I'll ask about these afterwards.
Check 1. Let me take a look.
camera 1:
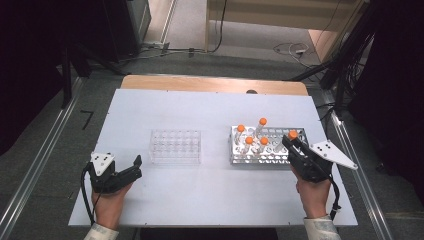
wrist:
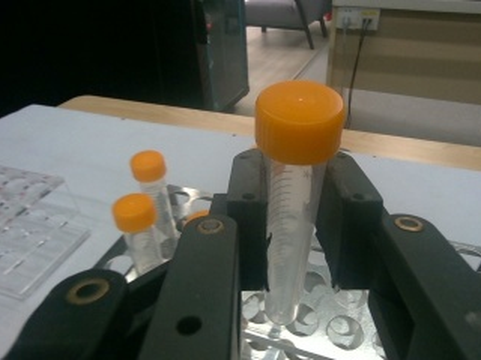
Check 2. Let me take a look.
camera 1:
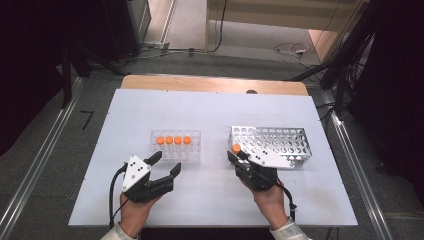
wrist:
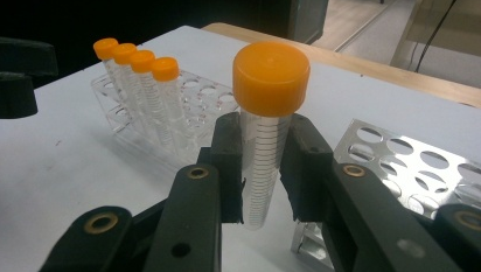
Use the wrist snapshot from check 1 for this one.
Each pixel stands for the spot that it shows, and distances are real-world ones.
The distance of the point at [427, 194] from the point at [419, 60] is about 121.9 centimeters.
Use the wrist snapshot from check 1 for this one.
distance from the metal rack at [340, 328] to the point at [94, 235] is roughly 26.5 centimeters
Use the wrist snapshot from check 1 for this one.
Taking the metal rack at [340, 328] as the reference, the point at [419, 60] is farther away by 114.4 centimeters.
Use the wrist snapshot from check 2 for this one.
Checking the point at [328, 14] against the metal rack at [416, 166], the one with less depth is the metal rack at [416, 166].
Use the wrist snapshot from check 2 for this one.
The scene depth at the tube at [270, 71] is 5.8 centimeters.
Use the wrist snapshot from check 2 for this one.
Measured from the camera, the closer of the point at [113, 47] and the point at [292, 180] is the point at [292, 180].
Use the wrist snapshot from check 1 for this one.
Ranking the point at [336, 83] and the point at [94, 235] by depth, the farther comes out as the point at [336, 83].
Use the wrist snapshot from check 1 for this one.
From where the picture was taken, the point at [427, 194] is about 35.2 centimeters away.
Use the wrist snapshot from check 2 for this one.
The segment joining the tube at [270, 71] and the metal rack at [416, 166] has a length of 17.0 centimeters.
